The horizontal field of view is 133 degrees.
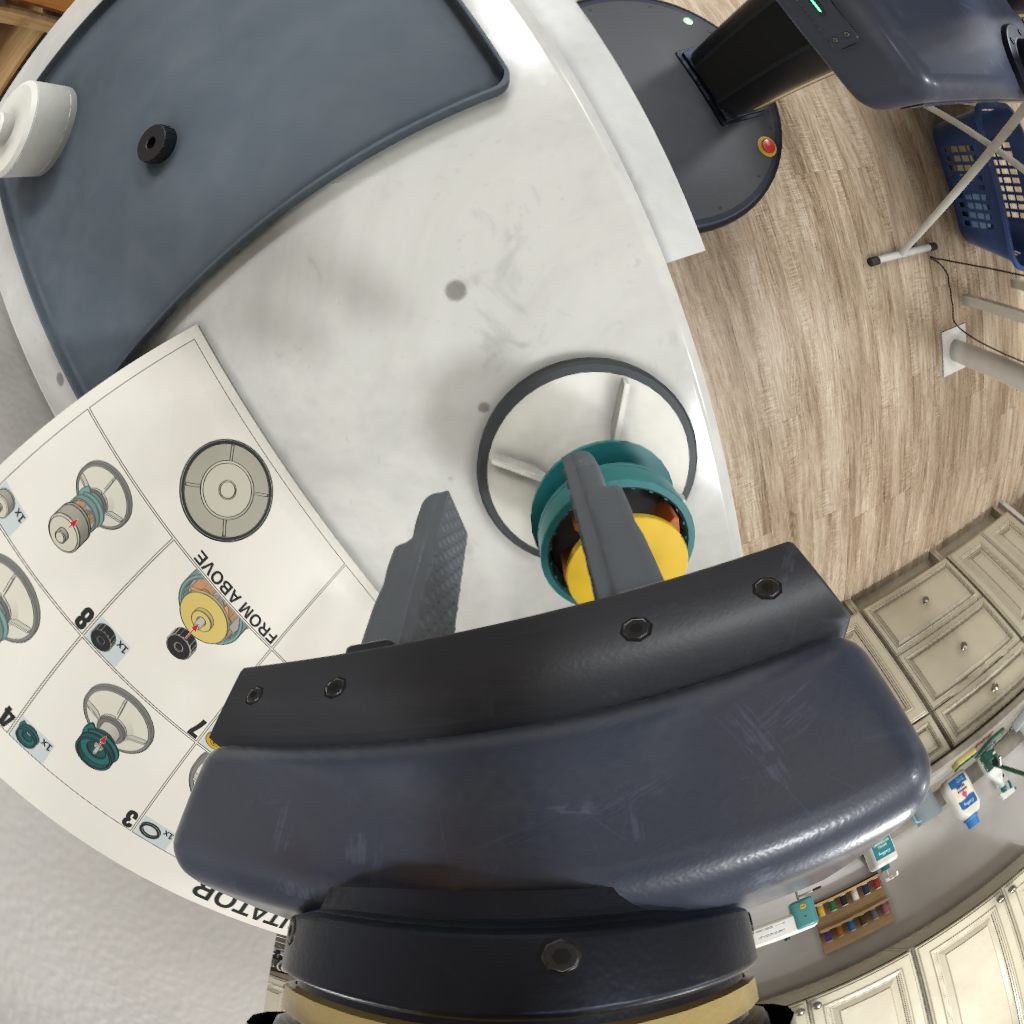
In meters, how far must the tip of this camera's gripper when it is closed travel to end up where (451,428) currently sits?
0.14

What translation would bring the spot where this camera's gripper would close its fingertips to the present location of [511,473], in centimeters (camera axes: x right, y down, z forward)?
(0.0, -1.9, 12.0)

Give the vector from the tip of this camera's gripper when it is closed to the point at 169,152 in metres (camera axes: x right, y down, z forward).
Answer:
(-0.230, -0.235, 0.001)

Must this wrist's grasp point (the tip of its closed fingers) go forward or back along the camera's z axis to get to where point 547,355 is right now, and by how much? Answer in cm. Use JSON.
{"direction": "forward", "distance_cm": 9.9}

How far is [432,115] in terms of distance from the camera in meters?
0.17

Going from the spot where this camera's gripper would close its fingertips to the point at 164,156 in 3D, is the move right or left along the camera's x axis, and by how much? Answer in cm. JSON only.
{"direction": "left", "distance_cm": 23.3}

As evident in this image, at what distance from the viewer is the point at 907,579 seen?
1.46 metres

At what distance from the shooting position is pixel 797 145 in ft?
2.35

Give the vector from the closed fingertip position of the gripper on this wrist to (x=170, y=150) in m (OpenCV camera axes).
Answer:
(-0.228, -0.236, 0.000)

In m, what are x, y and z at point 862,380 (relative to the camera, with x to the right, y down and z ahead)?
(1.136, -0.426, 1.062)

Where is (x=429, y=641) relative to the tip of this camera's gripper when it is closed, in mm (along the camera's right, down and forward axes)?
(-14, 27, -85)

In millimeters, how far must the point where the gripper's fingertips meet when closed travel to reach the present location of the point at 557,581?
77

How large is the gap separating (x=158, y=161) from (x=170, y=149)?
1.2cm

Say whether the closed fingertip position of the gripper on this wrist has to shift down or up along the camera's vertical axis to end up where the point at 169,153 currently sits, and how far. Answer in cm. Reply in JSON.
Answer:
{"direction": "up", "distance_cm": 23.5}

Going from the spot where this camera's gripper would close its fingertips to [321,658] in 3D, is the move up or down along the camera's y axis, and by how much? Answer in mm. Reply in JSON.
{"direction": "down", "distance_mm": 33}

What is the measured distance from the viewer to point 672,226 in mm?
227

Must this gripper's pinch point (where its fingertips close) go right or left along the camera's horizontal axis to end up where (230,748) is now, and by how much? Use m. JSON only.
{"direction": "left", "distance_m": 0.051}

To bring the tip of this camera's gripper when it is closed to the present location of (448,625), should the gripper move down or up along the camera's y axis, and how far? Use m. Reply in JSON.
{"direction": "down", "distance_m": 0.036}
